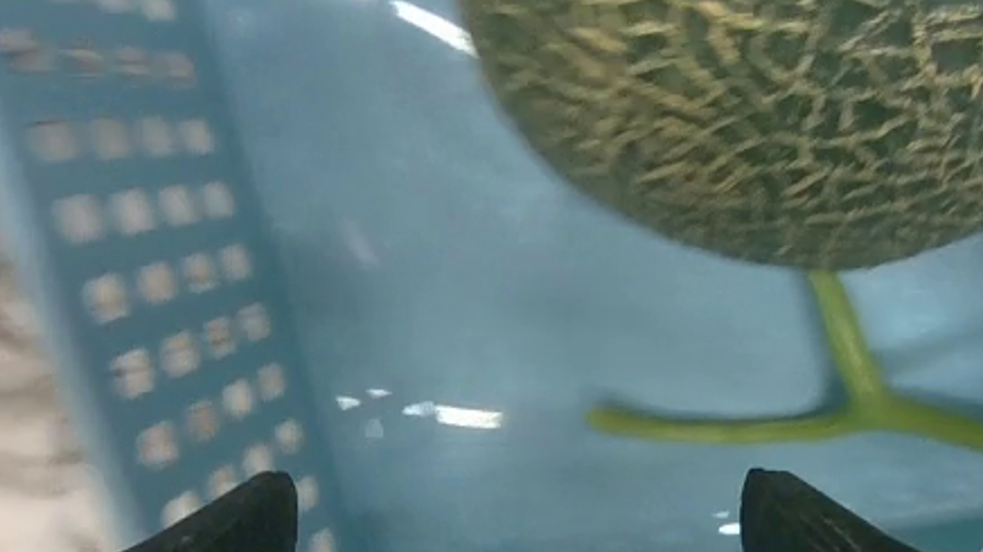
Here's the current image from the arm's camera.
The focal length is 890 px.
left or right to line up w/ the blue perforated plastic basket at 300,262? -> left
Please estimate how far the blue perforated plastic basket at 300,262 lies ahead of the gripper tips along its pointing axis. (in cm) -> 8.9 cm
